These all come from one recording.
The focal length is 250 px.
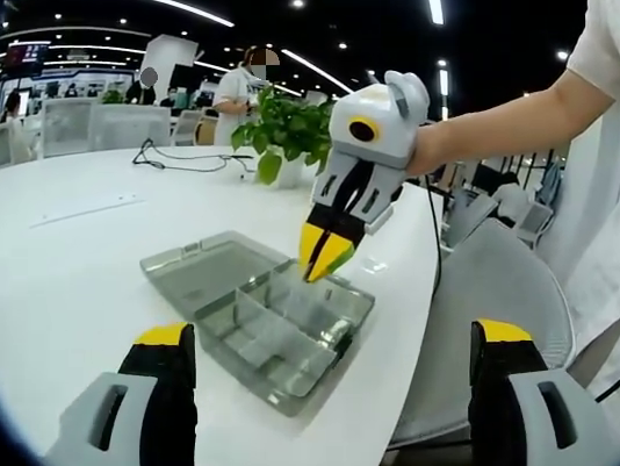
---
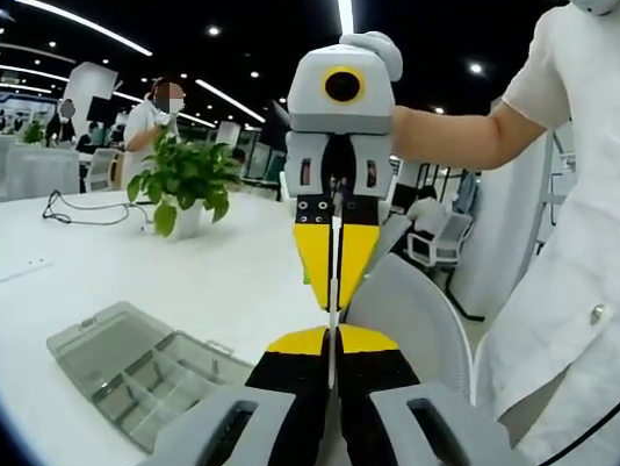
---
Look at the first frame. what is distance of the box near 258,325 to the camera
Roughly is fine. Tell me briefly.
Estimated at 22 centimetres.
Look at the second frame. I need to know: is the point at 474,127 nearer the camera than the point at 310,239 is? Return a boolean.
false
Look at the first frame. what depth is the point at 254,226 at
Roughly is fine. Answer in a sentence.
I'd say 47 centimetres.
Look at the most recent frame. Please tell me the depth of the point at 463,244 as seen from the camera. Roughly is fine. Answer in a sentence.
I'd say 237 centimetres.
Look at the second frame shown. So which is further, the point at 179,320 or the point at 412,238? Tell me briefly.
Probably the point at 412,238.
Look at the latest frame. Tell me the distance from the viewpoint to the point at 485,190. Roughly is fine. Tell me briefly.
214 centimetres.
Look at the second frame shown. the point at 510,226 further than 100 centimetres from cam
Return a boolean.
true
